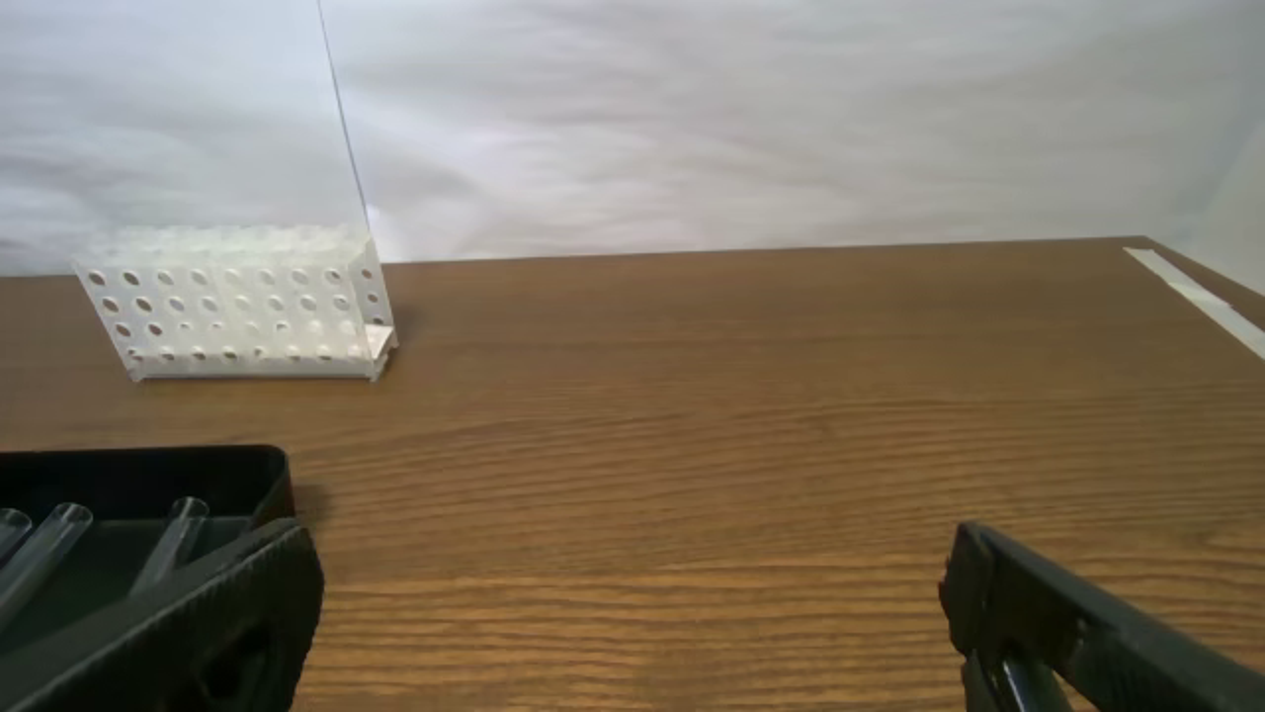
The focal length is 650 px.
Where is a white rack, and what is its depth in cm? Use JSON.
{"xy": [230, 303], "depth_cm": 42.6}
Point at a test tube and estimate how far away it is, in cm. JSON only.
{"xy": [46, 546], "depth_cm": 30.7}
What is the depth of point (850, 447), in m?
0.382
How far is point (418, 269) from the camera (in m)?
0.602
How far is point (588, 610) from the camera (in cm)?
29.0
